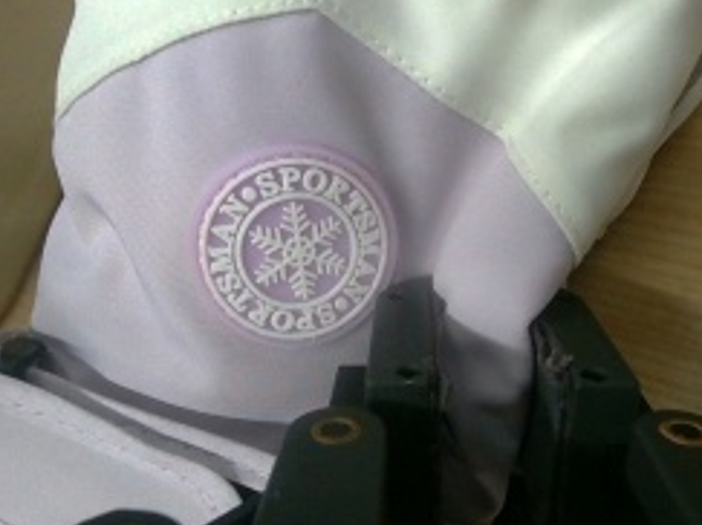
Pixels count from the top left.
Question: I'm wondering whether the round snowflake badge is less wide than 1.1 cm. (Y/N)
Answer: N

Question: Camera distance of the round snowflake badge?
Answer: The estimated depth of the round snowflake badge from the camera is 9.0 cm.

